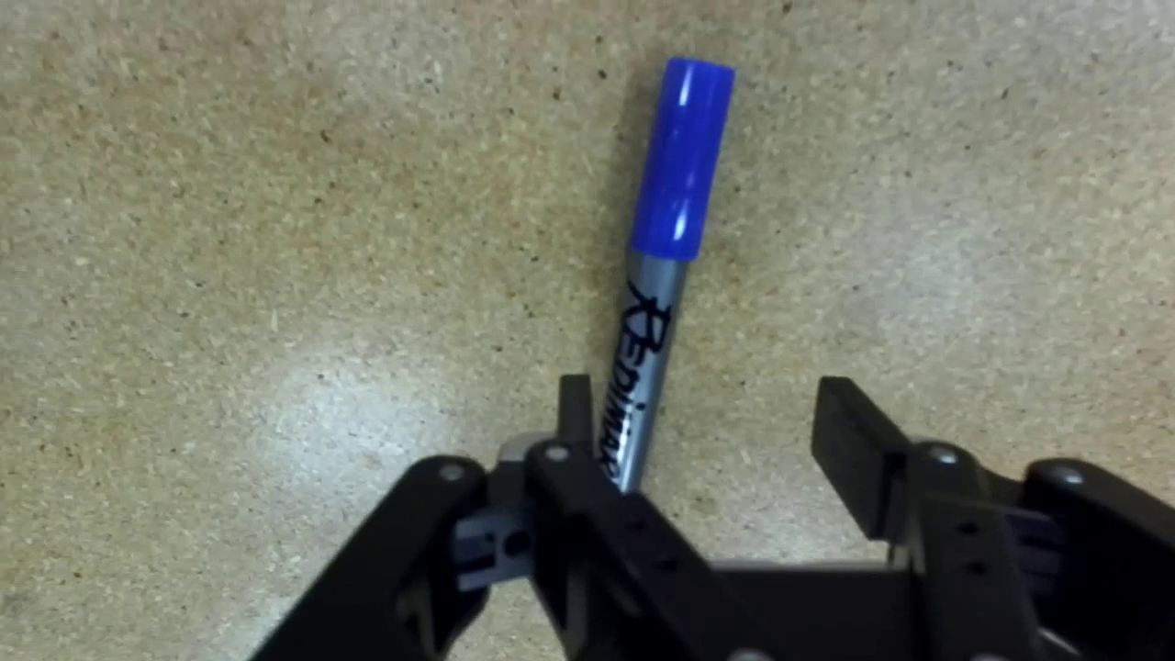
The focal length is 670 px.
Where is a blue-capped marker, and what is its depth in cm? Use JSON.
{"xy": [699, 81], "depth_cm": 15.7}
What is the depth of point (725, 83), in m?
0.159
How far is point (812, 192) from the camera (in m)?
0.182
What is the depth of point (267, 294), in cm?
18.7
